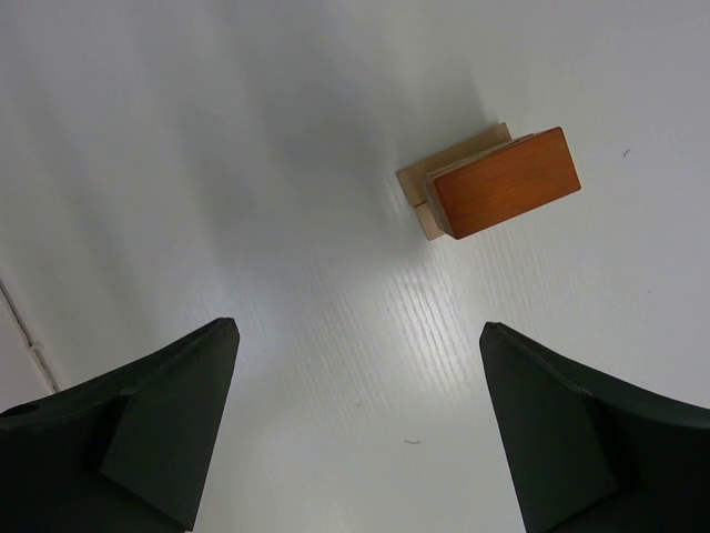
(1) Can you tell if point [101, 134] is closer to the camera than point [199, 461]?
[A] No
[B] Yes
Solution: [A]
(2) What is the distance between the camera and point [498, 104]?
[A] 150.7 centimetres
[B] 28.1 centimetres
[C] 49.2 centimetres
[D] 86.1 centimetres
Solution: [B]
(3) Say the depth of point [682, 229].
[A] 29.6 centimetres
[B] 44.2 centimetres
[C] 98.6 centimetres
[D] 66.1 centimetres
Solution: [A]
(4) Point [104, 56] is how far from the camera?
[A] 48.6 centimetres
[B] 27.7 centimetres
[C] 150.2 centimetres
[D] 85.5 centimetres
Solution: [B]
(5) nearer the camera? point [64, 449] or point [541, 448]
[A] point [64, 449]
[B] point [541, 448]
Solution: [A]
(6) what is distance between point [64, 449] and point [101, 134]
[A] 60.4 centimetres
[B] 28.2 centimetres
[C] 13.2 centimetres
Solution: [B]
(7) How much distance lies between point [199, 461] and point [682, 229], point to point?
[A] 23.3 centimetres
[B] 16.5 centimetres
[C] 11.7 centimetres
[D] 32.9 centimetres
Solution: [D]
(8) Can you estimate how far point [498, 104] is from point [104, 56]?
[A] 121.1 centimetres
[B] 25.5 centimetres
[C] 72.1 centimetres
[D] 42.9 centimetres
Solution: [B]
